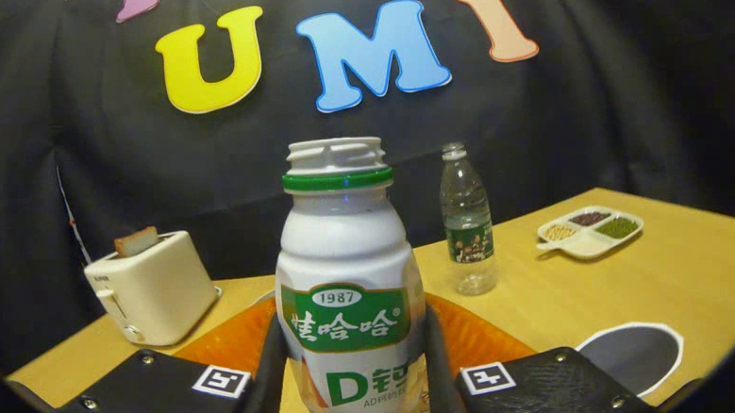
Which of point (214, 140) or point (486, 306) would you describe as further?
point (214, 140)

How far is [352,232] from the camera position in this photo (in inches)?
3.75

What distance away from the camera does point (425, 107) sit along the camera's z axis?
0.690 m

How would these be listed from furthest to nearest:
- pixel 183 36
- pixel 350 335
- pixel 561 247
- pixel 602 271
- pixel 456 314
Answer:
pixel 183 36 → pixel 561 247 → pixel 602 271 → pixel 456 314 → pixel 350 335

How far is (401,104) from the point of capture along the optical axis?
0.683m

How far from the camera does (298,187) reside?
3.71 inches

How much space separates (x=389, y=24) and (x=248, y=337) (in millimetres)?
808

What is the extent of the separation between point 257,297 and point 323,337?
40.1 centimetres

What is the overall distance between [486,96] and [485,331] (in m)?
0.751

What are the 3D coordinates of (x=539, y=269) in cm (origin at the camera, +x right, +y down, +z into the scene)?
(22.4, 10.0, 35.5)

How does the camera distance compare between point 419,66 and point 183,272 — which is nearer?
point 183,272

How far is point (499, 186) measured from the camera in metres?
0.734

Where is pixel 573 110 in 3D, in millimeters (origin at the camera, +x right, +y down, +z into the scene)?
(610, -300, 722)

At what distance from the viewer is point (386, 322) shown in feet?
0.317

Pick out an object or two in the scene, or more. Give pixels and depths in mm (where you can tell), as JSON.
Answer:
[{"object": "wooden table", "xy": [691, 273]}, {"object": "clear water bottle", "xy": [468, 223]}, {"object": "cream toaster", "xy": [153, 285], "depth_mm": 315}, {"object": "white divided dish", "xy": [592, 229], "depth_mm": 379}, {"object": "grey round coaster", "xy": [632, 355]}, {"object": "orange ribbed vessel", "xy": [477, 337], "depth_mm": 98}]

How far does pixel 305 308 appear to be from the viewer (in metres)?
0.095

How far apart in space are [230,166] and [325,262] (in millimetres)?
641

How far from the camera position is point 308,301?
94 millimetres
